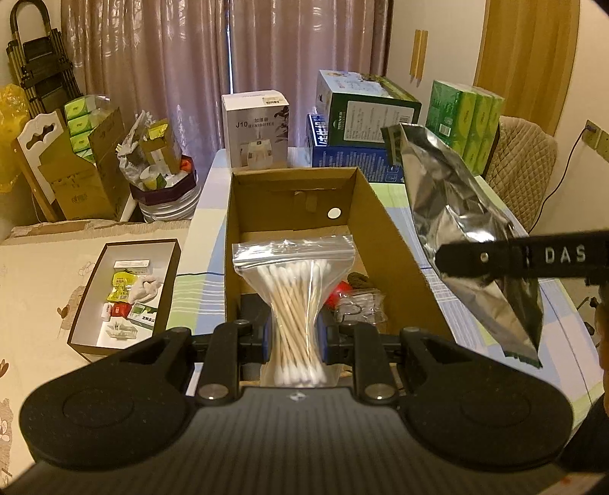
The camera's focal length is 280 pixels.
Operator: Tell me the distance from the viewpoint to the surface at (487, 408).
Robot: 1.8 inches
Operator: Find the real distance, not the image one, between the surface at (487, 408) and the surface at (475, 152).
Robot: 32.6 inches
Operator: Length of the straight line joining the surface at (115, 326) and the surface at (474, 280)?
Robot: 30.7 inches
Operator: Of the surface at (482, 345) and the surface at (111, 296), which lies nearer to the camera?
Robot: the surface at (482, 345)
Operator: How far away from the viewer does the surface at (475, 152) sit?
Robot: 26.1 inches
